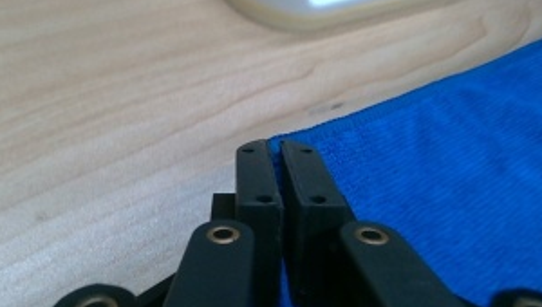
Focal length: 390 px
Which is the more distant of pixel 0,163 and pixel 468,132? Pixel 468,132
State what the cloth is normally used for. It is normally used for wiping or drying surfaces and objects.
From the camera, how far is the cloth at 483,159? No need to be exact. 17 cm
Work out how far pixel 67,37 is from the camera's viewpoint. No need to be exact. 15 cm
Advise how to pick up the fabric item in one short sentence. Pinch it firmly by an edge or corner and lift it slowly so that it doesn't slip.
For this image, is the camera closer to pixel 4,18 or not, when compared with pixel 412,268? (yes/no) No
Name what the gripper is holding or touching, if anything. The edge of a blue cloth, it seems.
